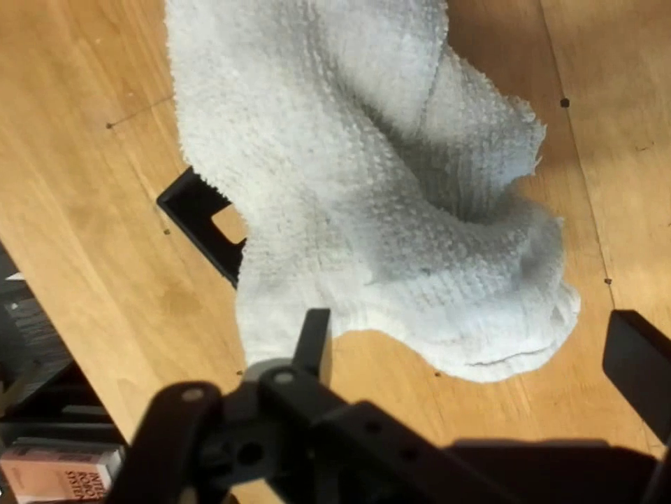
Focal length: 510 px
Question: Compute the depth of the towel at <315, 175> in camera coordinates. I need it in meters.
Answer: 0.20 m.

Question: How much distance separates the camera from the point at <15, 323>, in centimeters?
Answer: 171 cm.

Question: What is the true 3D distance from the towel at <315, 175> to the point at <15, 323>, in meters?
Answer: 1.83 m.

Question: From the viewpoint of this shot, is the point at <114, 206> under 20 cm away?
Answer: No.

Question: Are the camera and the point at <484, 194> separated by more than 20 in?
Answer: No.

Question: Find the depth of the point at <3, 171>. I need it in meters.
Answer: 0.43 m.

